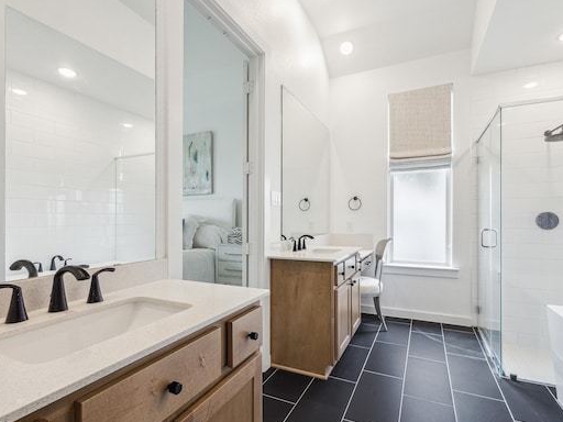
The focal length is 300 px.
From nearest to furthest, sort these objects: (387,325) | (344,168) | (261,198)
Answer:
(261,198)
(387,325)
(344,168)

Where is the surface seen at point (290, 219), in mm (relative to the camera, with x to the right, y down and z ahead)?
(86, 77, 2686)

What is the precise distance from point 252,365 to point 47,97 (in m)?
1.16

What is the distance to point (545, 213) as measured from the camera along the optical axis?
105 inches

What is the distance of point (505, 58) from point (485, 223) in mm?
1574

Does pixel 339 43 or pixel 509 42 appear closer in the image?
pixel 509 42

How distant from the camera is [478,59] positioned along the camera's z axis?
2842 millimetres

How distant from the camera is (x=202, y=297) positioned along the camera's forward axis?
1.06 meters

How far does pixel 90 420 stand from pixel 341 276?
6.18 feet

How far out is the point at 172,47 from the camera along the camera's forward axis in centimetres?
140

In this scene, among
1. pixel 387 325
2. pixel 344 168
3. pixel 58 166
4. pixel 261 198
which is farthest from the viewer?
pixel 344 168

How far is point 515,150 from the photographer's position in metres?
2.78

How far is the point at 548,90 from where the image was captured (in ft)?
9.29

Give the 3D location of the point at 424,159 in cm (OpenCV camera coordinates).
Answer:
(160, -57, 327)

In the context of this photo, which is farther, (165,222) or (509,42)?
(509,42)

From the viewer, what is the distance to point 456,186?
3158 mm

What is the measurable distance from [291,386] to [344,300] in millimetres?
724

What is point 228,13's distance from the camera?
180 cm

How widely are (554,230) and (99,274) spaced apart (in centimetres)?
347

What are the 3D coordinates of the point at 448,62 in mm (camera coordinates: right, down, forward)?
(1819, -1623, 3226)

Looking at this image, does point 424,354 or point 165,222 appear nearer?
point 165,222

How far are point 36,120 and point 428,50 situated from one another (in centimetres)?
361

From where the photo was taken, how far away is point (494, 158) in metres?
2.57
